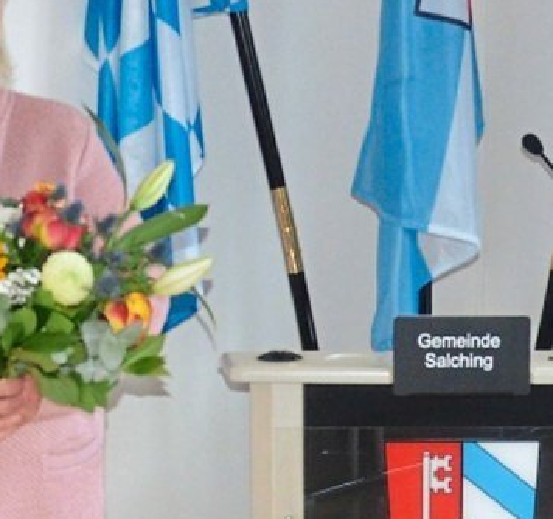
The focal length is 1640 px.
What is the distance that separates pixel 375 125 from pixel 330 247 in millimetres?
494

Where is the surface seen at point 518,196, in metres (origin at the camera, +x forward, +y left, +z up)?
(3.80, -0.56, 0.15)

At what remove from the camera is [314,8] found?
3598 mm

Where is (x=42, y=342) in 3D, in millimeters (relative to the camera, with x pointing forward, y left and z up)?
(1912, 269, -95)

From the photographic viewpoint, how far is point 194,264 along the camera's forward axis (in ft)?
6.65

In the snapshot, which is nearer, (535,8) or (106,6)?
(106,6)

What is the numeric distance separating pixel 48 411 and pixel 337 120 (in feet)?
5.40

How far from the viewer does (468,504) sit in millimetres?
2804

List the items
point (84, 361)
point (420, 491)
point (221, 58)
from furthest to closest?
point (221, 58)
point (420, 491)
point (84, 361)

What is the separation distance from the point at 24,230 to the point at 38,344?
0.44 feet

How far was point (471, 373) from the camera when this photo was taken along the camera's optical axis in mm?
2771

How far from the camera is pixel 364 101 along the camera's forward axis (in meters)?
3.70

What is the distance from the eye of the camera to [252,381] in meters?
2.81

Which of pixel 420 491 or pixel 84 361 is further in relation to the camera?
pixel 420 491

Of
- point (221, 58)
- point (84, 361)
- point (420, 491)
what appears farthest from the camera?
point (221, 58)

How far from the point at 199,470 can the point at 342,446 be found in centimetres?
77

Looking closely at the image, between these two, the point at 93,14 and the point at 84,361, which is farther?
the point at 93,14

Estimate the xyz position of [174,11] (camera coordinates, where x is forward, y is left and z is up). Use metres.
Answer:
(3.16, 0.20, 0.48)

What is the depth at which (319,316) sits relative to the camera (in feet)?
12.1

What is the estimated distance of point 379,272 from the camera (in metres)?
3.29

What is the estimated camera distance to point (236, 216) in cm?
353

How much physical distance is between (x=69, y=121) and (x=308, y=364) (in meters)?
0.76

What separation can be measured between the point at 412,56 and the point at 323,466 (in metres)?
0.88
